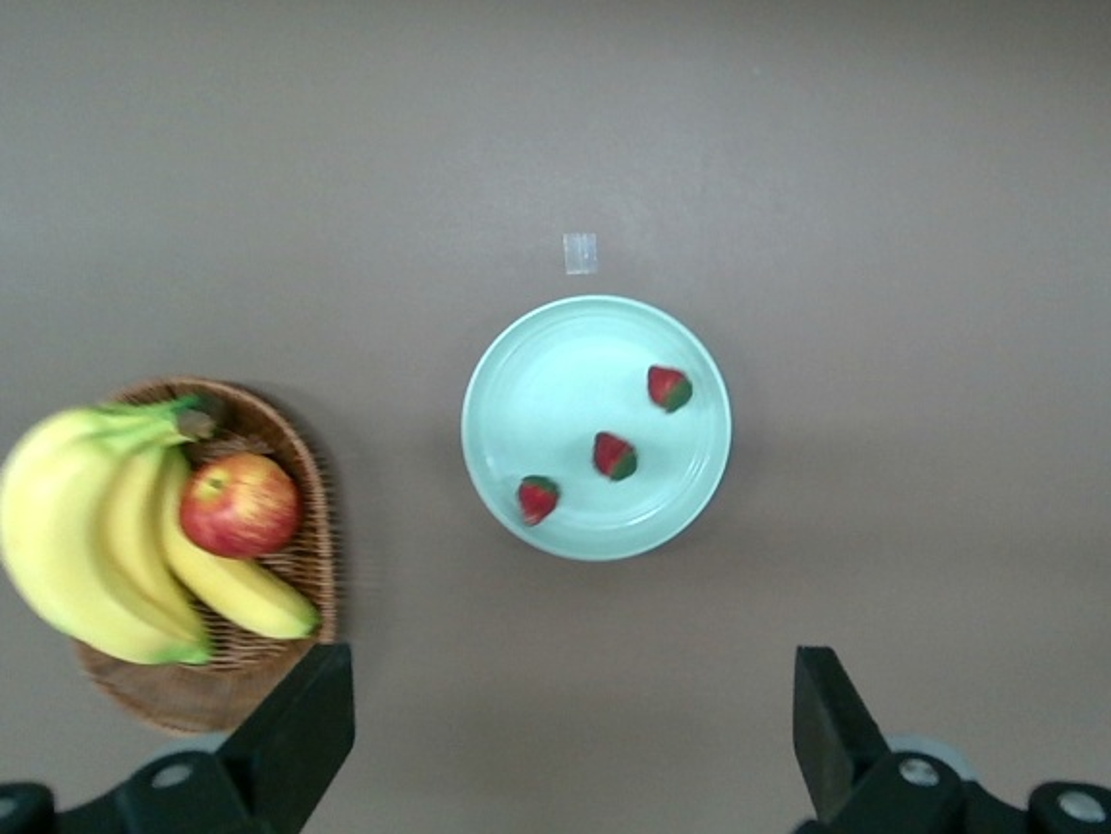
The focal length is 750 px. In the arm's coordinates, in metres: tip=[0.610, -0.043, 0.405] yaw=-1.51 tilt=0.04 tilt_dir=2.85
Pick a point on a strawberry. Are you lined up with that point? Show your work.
Strawberry: at (537, 491)
Where the gripper would land: (618, 392)
Error right in the picture: about -0.060 m
Error up in the picture: about -0.068 m
Picture right, in the arm's axes = (cos(yaw), sin(yaw)) = (cos(-1.51), sin(-1.51)) = (0.061, -0.998)
Picture up, in the arm's axes = (-sin(yaw), cos(yaw)) = (0.998, 0.061)
Move = error right * picture right + error up * picture up = -0.060 * (0.061, -0.998) + (-0.068) * (0.998, 0.061) = (-0.072, 0.056) m
Target = tip + move = (0.610, -0.043) + (-0.072, 0.056) = (0.538, 0.013) m
Length of the move = sqrt((-0.072)^2 + 0.056^2) = 0.091 m
Lined up (within 0.02 m)? 0.091 >= 0.02, so no
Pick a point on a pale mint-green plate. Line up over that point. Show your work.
Pale mint-green plate: at (560, 379)
Where the gripper would land: (618, 392)
Error right in the picture: about -0.044 m
Error up in the picture: about 0.011 m
Picture right, in the arm's axes = (cos(yaw), sin(yaw)) = (cos(-1.51), sin(-1.51)) = (0.061, -0.998)
Picture up, in the arm's axes = (-sin(yaw), cos(yaw)) = (0.998, 0.061)
Move = error right * picture right + error up * picture up = -0.044 * (0.061, -0.998) + 0.011 * (0.998, 0.061) = (0.008, 0.045) m
Target = tip + move = (0.610, -0.043) + (0.008, 0.045) = (0.618, 0.002) m
Length of the move = sqrt(0.008^2 + 0.045^2) = 0.046 m
Already lined up (within 0.02 m)? 0.046 >= 0.02, so no
